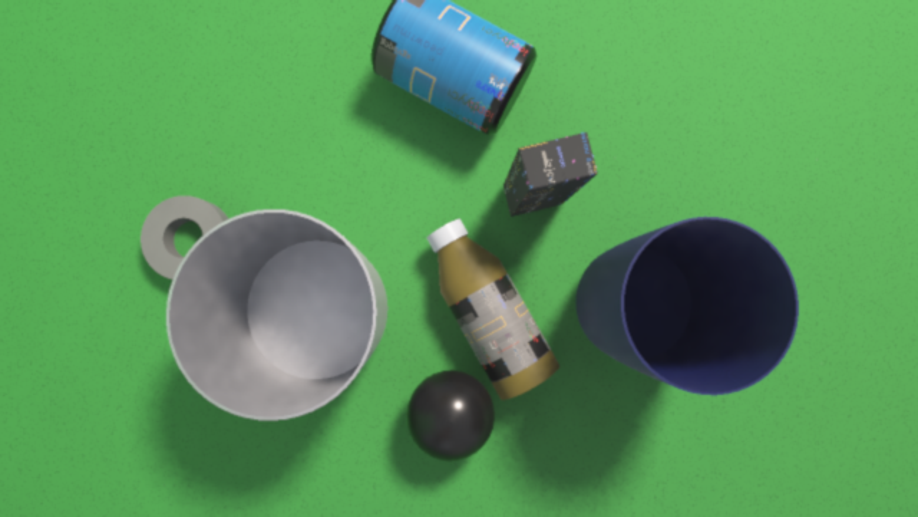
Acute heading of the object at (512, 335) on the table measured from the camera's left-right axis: 61°
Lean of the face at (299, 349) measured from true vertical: 90°
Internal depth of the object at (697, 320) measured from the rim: 14.9 centimeters
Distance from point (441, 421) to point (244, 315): 18.4 centimeters
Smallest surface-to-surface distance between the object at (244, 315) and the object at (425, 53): 12.6 centimeters
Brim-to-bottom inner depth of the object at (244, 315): 12.1 centimeters
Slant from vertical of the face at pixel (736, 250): 0°
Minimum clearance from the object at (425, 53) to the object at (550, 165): 3.6 centimeters
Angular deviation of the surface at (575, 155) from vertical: 90°
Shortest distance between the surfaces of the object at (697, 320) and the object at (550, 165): 4.8 centimeters
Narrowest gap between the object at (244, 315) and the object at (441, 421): 4.2 centimeters
